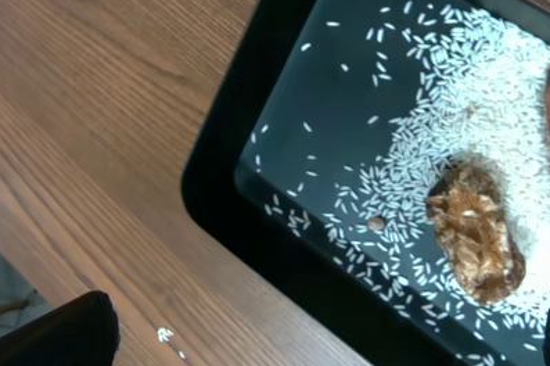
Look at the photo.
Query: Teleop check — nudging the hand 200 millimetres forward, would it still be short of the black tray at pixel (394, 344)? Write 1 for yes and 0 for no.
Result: 0
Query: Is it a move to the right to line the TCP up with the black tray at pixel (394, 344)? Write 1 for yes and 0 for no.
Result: 1
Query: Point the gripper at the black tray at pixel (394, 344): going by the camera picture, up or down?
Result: down
